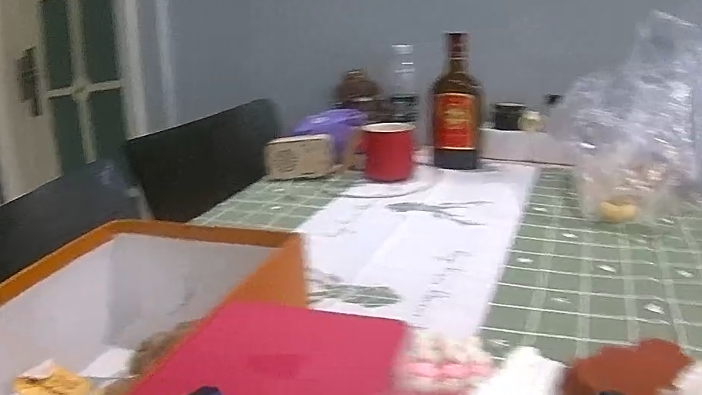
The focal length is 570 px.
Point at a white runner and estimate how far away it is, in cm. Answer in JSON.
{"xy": [416, 250], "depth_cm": 69.8}
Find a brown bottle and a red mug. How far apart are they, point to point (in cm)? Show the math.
Brown bottle: at (458, 100), depth: about 98.9 cm
Red mug: at (387, 145), depth: about 94.0 cm
Difference across the image: about 15.6 cm
Depth difference = 98.9 - 94.0 = 4.9 cm
Distance = sqrt(difference across the image^2 + depth difference^2) = sqrt(15.6^2 + 4.9^2) = 16.4 cm
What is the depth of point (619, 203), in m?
0.771
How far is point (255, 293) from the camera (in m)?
0.379
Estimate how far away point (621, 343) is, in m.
0.495
